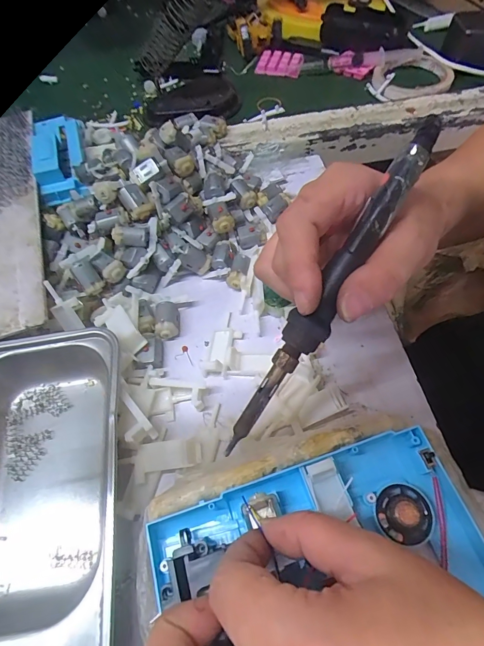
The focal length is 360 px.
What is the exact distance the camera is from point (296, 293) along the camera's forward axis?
170mm

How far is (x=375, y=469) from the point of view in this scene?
207mm

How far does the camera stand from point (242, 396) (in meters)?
0.266

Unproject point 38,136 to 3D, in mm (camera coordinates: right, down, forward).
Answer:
(-209, -191, 367)

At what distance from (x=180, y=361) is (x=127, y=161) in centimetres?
19.3

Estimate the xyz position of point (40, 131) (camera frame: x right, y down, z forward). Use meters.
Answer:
(-0.212, -0.201, 0.376)

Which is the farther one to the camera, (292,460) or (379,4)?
(379,4)

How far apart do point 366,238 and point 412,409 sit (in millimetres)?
144

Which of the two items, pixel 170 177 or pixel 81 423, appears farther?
pixel 170 177

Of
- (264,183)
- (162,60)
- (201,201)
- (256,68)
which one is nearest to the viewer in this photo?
(201,201)

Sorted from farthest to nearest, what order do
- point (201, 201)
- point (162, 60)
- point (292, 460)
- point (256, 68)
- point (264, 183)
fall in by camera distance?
point (256, 68)
point (162, 60)
point (264, 183)
point (201, 201)
point (292, 460)

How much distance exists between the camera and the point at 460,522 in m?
0.189

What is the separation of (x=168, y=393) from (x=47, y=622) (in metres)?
0.141

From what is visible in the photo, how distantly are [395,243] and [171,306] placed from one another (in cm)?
17.9

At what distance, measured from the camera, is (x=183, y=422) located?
26.0cm

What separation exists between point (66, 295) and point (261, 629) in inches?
10.91

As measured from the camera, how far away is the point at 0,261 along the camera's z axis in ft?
0.945

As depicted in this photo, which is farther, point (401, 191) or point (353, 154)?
point (353, 154)

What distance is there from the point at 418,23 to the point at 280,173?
0.374m

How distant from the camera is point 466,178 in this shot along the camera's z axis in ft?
0.803

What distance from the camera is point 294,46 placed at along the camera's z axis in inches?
19.80

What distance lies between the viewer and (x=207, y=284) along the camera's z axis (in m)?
0.319

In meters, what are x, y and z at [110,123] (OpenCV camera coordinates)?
(-0.159, -0.241, 0.432)
